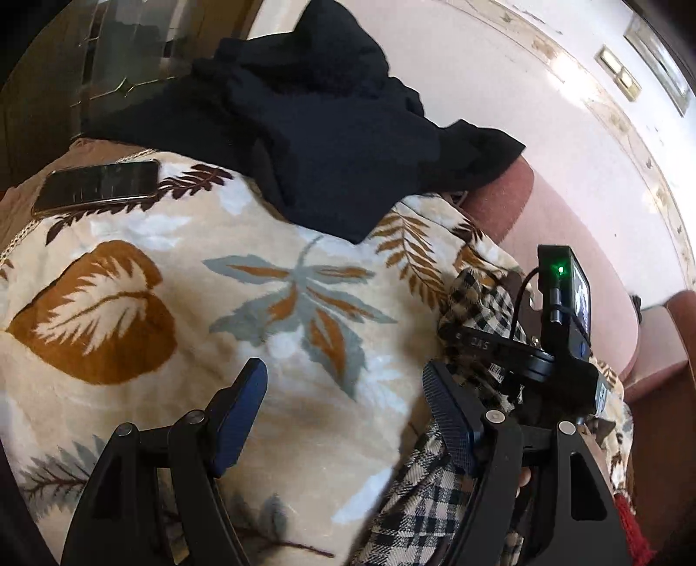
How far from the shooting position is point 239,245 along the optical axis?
0.23m

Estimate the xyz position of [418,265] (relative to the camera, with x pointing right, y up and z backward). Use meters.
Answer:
(0.088, 0.031, -0.318)

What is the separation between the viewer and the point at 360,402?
0.557 feet

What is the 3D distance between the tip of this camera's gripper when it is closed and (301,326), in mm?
67

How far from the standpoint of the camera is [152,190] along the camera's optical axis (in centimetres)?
21.0

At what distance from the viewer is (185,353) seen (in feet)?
0.49

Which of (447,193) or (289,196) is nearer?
(289,196)

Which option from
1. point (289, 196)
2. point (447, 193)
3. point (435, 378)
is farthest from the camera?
point (447, 193)

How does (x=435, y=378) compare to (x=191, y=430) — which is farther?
(x=435, y=378)

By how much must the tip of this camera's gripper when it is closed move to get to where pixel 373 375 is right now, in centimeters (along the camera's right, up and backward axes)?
(2.1, -3.0, -6.9)

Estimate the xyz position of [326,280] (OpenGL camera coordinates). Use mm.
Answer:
(-18, 10, -235)

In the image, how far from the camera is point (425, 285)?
30.5 centimetres

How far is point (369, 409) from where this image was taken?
17.5 centimetres

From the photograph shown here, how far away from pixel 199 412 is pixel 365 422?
0.12 m

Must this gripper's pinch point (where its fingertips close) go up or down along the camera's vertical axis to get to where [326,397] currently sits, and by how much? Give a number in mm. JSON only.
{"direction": "down", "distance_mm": 30}

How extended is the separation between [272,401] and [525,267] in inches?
21.15

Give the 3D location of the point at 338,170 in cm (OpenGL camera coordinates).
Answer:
(-0.8, 12.2, -25.1)

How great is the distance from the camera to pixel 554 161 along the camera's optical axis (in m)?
0.52

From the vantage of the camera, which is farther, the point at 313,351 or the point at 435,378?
the point at 313,351

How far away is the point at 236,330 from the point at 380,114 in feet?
0.90

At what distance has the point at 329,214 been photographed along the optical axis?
26.8 centimetres

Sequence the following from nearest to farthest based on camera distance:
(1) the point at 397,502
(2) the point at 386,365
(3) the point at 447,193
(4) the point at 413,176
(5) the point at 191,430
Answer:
(5) the point at 191,430
(1) the point at 397,502
(2) the point at 386,365
(4) the point at 413,176
(3) the point at 447,193

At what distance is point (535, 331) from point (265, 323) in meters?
0.43

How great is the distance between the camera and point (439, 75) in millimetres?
526

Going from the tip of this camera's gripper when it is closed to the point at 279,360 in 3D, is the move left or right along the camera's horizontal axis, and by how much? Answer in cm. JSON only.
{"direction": "left", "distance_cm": 4.2}

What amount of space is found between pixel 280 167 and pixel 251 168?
0.04 metres

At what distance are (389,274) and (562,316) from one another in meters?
0.18
